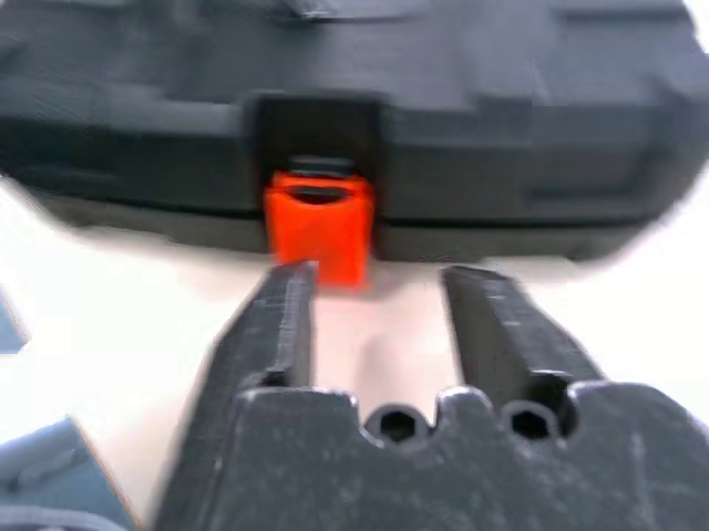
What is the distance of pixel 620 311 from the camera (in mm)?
148

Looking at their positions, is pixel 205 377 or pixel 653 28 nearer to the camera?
pixel 205 377

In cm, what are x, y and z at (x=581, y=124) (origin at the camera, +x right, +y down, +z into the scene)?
(5.6, -3.3, 10.6)

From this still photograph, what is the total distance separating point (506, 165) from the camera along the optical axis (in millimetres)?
108

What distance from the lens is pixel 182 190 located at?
12.4cm

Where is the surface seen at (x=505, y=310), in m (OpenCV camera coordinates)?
(0.027, 0.008, 0.076)

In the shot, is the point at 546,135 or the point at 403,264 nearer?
the point at 546,135

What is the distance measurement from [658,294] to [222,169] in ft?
0.484

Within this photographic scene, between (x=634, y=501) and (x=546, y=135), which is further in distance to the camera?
(x=546, y=135)

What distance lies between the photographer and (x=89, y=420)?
0.445 feet

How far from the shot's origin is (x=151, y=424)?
13.5 centimetres

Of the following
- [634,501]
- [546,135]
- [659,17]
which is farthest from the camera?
[659,17]

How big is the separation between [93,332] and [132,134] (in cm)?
7.9

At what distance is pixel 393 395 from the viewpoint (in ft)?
0.453

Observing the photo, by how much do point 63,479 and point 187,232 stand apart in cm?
8.1

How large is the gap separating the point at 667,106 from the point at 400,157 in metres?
0.066

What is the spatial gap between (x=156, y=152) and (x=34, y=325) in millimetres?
89

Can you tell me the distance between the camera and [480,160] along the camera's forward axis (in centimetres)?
10.7

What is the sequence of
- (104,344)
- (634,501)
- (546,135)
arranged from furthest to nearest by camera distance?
(104,344)
(546,135)
(634,501)

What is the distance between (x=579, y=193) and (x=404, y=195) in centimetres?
4.7

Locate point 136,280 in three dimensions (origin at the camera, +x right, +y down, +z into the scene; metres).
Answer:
(-0.080, 0.007, 0.164)

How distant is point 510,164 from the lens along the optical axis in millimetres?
108

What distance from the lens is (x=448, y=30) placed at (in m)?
0.123
